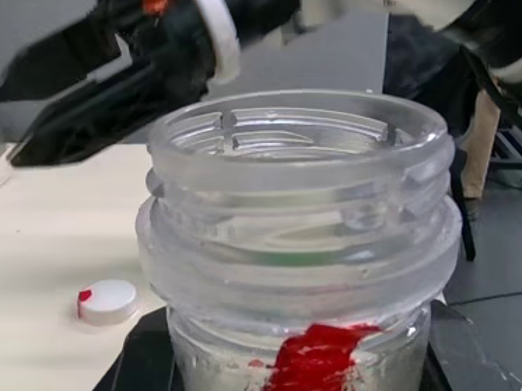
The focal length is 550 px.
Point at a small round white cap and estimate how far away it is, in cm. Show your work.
Position in the image: (105, 303)
Edges: (77, 302), (137, 302)
Apparent span = 137 − 77 = 60 px
Physical span ≈ 3.7 cm
Depth = focal length × physical span ÷ apparent span = 550 × 3.7 ÷ 60 = 33.9 cm
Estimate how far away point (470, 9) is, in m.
0.242
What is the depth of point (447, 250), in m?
0.062
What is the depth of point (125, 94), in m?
0.215
